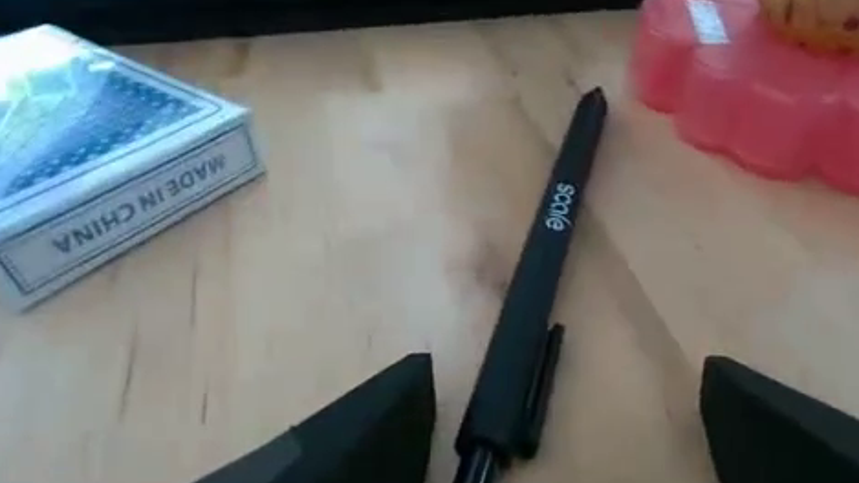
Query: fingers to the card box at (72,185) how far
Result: 4.3 in.
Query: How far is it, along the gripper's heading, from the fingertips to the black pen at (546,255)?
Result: 1.0 in.
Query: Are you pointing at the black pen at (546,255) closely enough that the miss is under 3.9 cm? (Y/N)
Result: Y.
